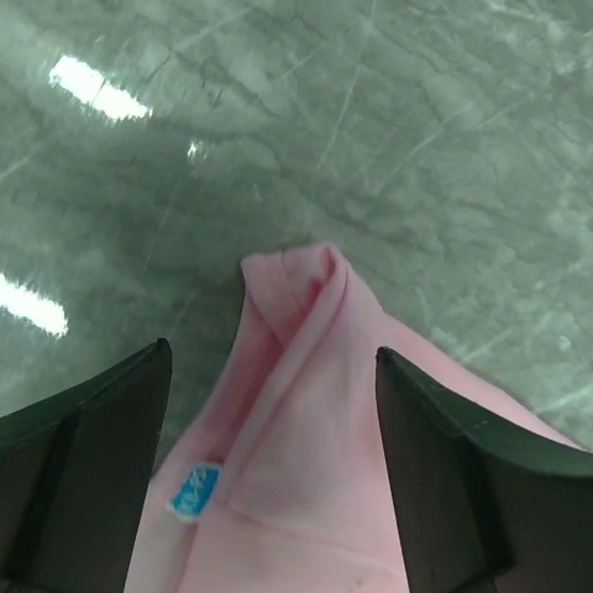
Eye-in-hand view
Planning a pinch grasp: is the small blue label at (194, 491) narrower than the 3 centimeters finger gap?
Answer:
yep
